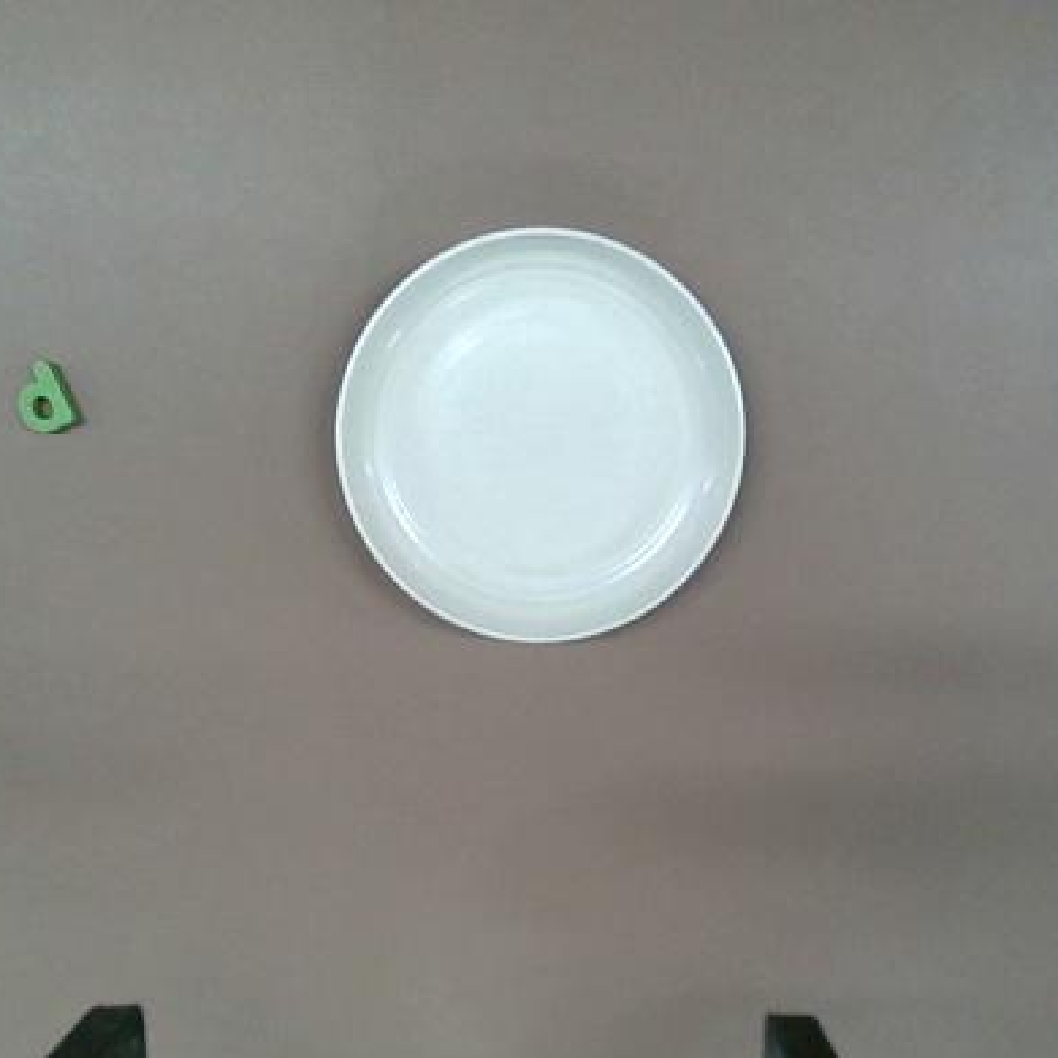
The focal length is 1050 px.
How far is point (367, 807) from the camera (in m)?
0.587
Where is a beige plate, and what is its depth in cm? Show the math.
Location: (543, 432)
Edge pixels: (539, 229), (539, 644)
Size in the image = 644 - 229 = 415 px
True size ~ 20.0 cm
Distance = focal length * true size / size in the image = 1050 * 20.0 / 415 = 50.6 cm
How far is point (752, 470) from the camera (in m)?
0.537
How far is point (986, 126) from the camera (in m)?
0.496
